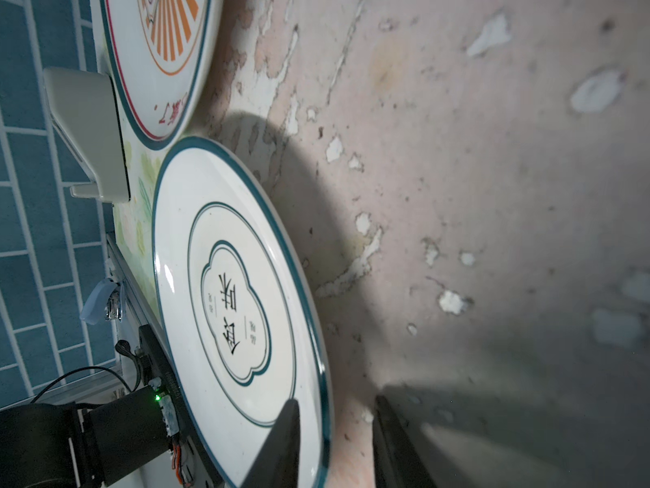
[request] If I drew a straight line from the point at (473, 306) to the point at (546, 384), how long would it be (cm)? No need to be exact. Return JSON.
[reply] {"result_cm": 2}
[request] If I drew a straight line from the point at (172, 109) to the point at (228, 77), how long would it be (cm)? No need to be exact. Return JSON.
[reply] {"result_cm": 5}
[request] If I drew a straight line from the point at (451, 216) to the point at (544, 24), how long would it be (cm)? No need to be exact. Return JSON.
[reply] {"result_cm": 4}
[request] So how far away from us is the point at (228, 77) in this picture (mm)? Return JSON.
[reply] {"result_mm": 133}
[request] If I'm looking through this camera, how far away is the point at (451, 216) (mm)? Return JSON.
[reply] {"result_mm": 69}
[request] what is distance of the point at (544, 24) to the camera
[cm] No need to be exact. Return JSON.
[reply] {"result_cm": 5}
